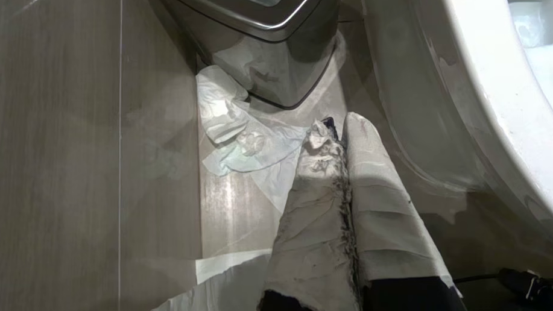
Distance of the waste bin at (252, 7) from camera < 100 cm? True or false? true
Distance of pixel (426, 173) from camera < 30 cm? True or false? false
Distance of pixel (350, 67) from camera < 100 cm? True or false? true
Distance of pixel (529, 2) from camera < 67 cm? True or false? true
